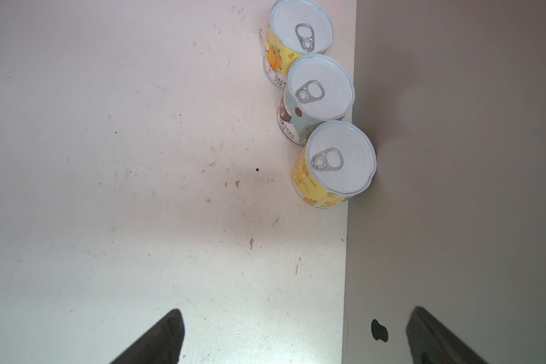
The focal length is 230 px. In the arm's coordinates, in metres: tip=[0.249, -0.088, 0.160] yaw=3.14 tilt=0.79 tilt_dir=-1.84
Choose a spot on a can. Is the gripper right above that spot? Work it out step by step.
Can: pixel (335, 166)
Spot straight below the gripper: (253, 291)
Offset right in the image ≈ 0.069 m
Offset up in the image ≈ 0.111 m
Image right, in the arm's axes = (cos(yaw), sin(yaw)) = (cos(3.14), sin(3.14)) = (-1.000, 0.002)
Image up, in the arm's axes = (-sin(yaw), cos(yaw)) = (-0.002, -1.000)
Move = offset right · image right + offset up · image up = 0.069 · (-1.000, 0.002) + 0.111 · (-0.002, -1.000) = (-0.069, -0.111) m
Goal = tip + move = (0.249, -0.088) + (-0.069, -0.111) = (0.180, -0.199) m
Distance to move = √((-0.069)² + (-0.111)²) = 0.131 m
Lined up (within 0.02 m)? 0.131 ≥ 0.02, so no
